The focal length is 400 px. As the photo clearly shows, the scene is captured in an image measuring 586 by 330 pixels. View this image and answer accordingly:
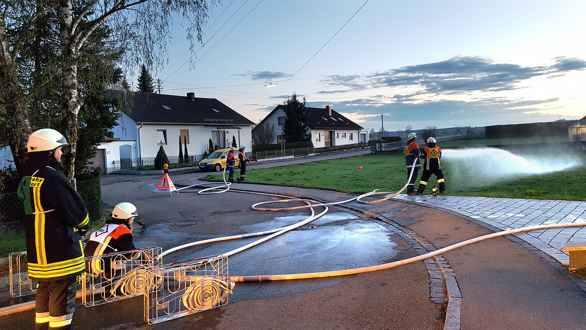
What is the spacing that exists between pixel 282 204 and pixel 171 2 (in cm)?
700

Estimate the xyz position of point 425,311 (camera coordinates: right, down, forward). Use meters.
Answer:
(1.52, 1.67, 4.58)

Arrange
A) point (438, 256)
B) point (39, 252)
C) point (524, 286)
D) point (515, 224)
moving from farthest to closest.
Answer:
point (515, 224) > point (438, 256) > point (524, 286) > point (39, 252)

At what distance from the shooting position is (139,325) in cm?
444

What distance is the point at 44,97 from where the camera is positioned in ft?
27.0

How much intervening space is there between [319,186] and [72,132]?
35.7ft

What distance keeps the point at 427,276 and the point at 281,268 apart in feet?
7.29

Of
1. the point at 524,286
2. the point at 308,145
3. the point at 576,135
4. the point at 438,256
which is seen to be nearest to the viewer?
the point at 524,286

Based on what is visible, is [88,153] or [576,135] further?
[576,135]

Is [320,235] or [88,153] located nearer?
[320,235]

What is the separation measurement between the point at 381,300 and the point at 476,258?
8.05ft

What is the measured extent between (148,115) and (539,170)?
33575 mm

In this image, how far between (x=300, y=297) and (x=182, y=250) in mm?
3383

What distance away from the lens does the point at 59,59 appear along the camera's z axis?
8.45 m

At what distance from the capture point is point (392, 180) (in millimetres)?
19625

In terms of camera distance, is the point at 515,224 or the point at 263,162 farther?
the point at 263,162

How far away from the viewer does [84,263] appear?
429 cm

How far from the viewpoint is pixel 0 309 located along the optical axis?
15.9 feet

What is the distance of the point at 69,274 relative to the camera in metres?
3.94

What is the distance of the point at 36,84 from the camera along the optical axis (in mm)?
8047

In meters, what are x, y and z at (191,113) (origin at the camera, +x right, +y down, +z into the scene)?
(-11.24, -5.65, 44.25)

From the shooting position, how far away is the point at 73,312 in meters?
4.20

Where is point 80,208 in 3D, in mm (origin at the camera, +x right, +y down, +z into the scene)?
(-2106, 427, 3963)
